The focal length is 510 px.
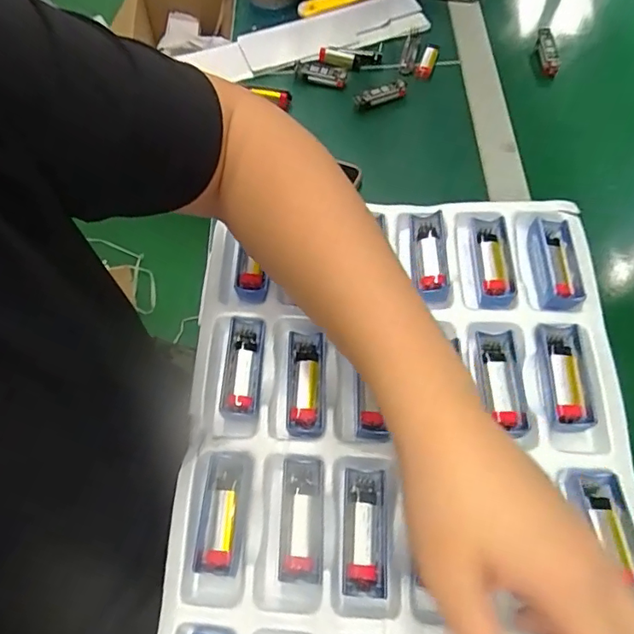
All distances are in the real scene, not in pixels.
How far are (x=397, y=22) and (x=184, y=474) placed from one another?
667 mm

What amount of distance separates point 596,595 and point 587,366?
0.707 ft

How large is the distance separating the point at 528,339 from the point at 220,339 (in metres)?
0.238

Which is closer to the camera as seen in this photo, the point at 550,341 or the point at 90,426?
the point at 90,426

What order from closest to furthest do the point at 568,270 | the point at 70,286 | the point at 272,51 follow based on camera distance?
the point at 70,286 → the point at 568,270 → the point at 272,51

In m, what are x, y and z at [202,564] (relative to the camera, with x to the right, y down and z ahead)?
(-0.075, 0.161, 0.316)

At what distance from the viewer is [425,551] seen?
0.808ft

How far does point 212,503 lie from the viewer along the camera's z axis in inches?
13.30

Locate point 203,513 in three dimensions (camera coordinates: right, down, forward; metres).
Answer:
(-0.078, 0.135, 0.335)

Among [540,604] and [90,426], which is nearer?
[540,604]

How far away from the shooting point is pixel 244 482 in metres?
0.347

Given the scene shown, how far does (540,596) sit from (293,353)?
0.230m

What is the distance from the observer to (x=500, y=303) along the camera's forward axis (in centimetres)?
41.8

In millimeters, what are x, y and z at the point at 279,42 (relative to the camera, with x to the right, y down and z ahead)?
(-53, -363, 712)

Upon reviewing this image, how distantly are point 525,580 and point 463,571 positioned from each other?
26 mm

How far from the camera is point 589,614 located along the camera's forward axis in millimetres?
207

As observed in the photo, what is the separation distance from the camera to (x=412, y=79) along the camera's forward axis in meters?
0.676

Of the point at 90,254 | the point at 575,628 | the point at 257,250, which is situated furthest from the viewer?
the point at 257,250

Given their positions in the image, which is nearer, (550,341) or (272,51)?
(550,341)

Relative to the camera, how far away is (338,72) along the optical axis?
66.9 cm

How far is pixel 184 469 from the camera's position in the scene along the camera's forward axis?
0.352 m

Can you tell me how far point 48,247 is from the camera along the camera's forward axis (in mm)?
256

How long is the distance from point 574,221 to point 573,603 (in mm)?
338
